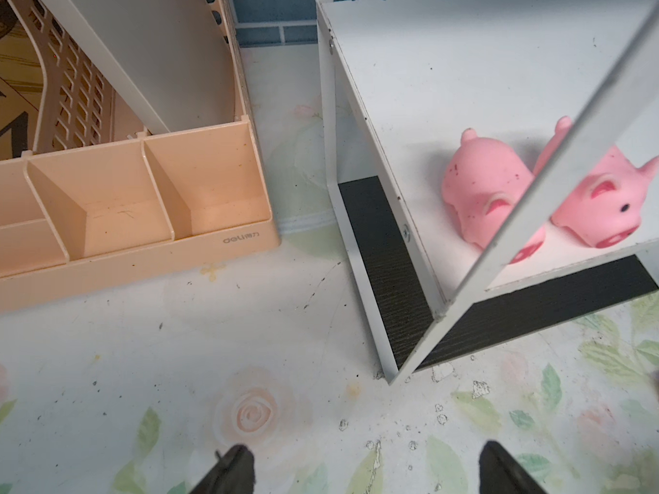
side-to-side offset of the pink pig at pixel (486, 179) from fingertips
Measured sideways from the fingers, the position of the pink pig at pixel (486, 179) is 4.4 cm right.
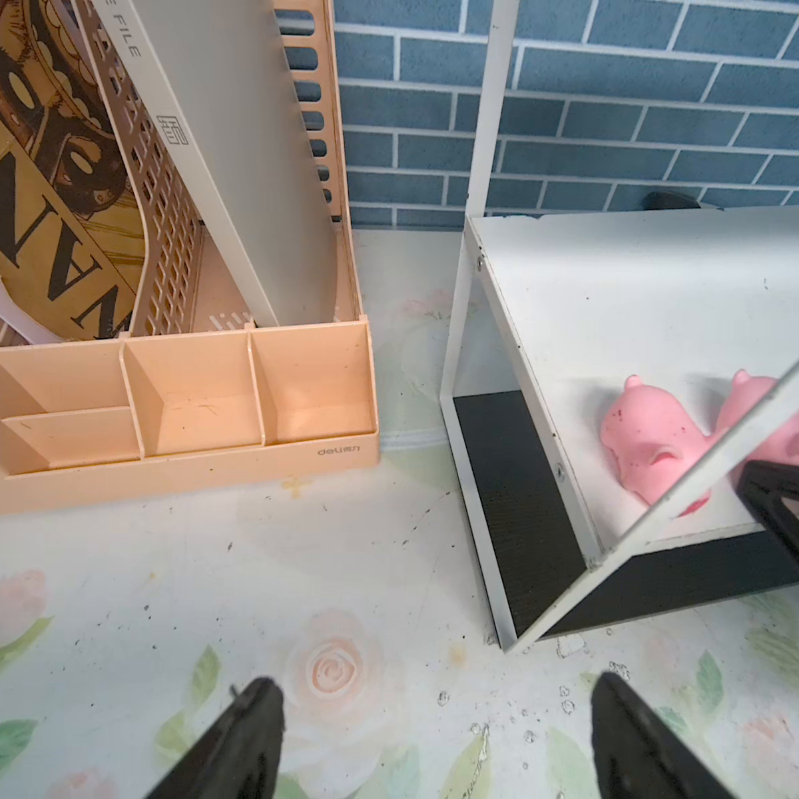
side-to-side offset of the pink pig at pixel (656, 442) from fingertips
Measured sideways from the fingers, the position of the pink pig at pixel (656, 442) is 7.8 cm right.
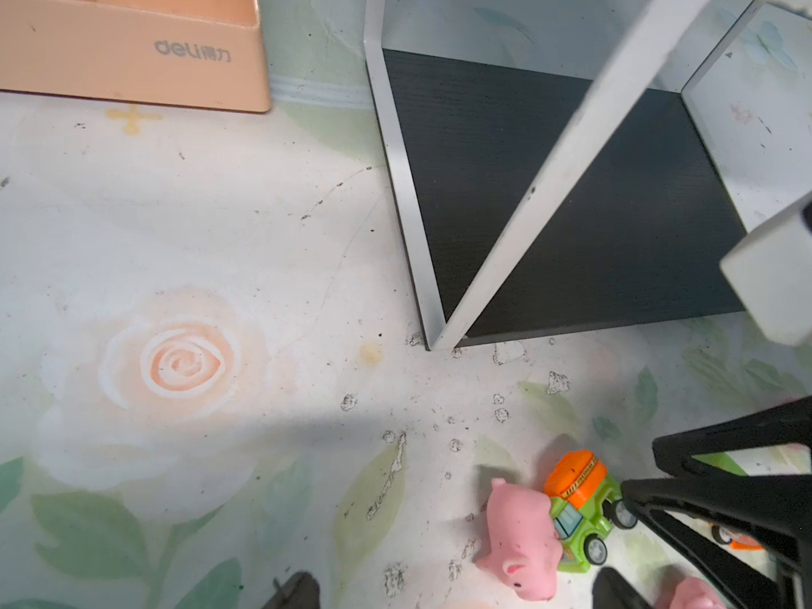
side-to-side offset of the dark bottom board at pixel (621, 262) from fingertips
Measured sideways from the fingers, the position of the dark bottom board at pixel (621, 262) is 11.1 cm right.
